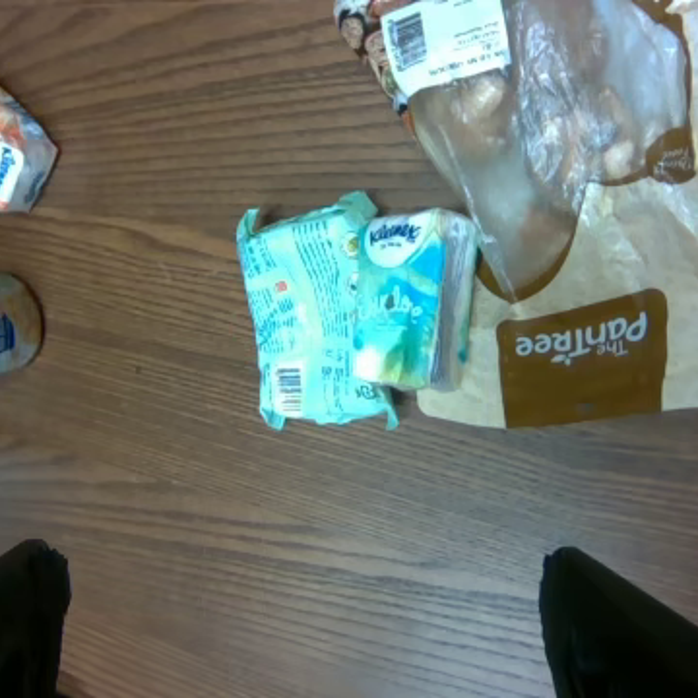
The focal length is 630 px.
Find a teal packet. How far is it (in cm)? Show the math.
Pixel: (297, 254)
Edge pixels: (305, 215), (326, 423)
Apparent size = √((326 − 305)² + (423 − 215)²) = 209 px
Physical size ≈ 10.8 cm
Depth = focal length × physical size / apparent size = 630 × 10.8 / 209 = 32.6 cm
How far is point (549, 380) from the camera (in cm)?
27.3
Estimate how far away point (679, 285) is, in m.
0.252
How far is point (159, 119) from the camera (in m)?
0.359
